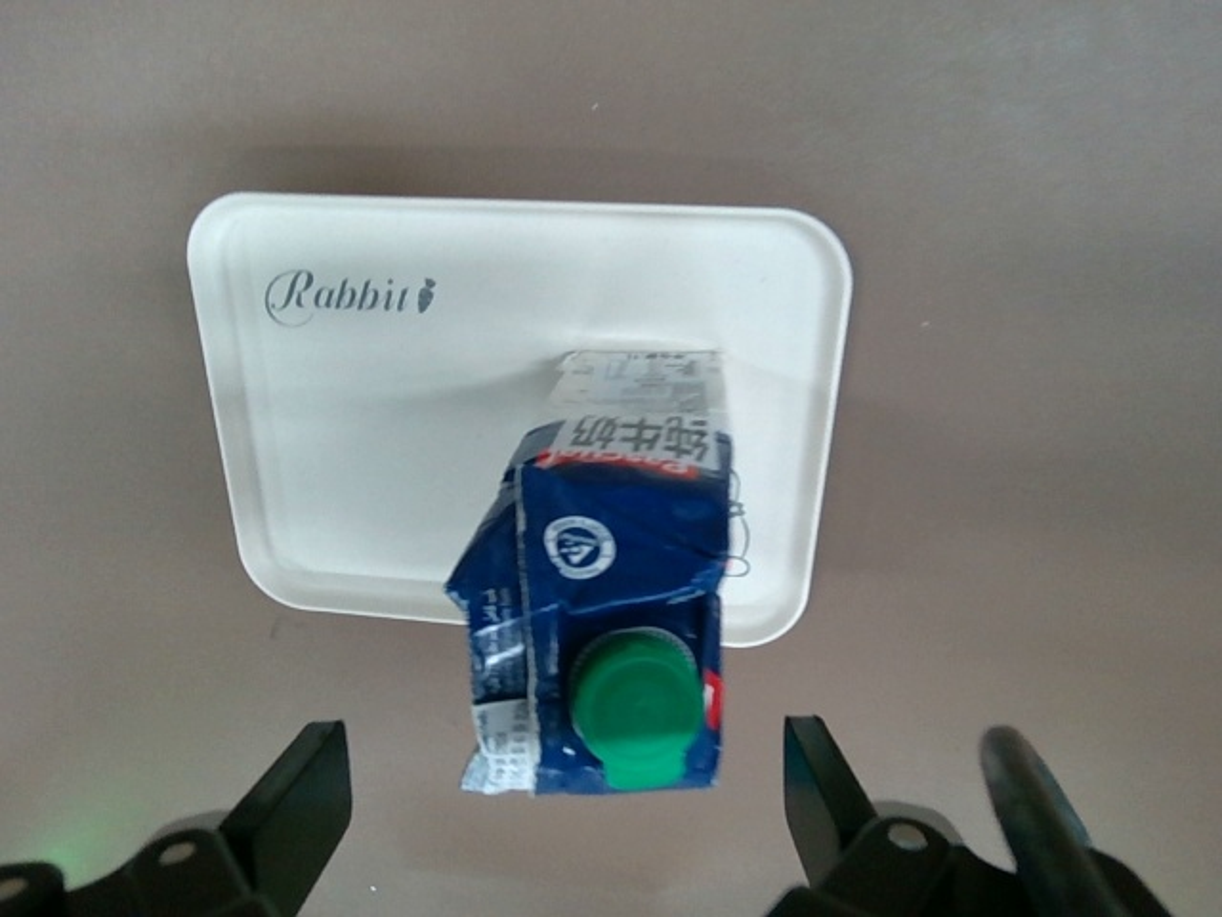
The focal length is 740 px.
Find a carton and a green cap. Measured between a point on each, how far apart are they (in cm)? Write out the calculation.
Carton: at (611, 612), depth: about 17.3 cm
Green cap: at (640, 715), depth: about 17.0 cm
Offset in the image plane: about 2.4 cm
Depth offset = 17.3 - 17.0 = 0.3 cm
Straight-line distance = sqrt(offset in the image plane^2 + depth offset^2) = sqrt(2.4^2 + 0.3^2) = 2.4 cm
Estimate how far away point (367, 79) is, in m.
0.321
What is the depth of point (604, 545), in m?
0.181
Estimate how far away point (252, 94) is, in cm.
32.8
